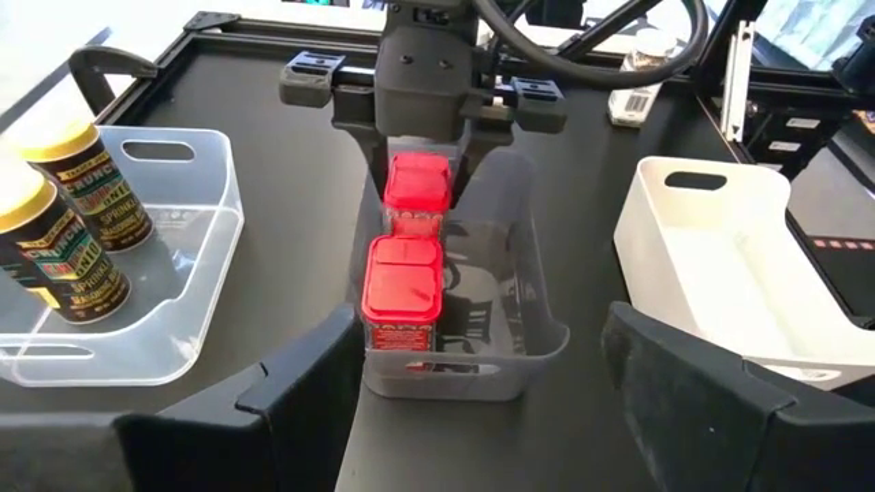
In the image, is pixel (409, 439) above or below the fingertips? In the image, pixel (409, 439) is below the fingertips.
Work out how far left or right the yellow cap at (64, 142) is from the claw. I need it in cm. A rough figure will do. Around 26 cm to the left.
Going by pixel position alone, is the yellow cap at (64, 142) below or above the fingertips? In the picture, the yellow cap at (64, 142) is above the fingertips.
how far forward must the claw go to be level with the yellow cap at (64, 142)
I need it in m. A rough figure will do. 0.21 m more.
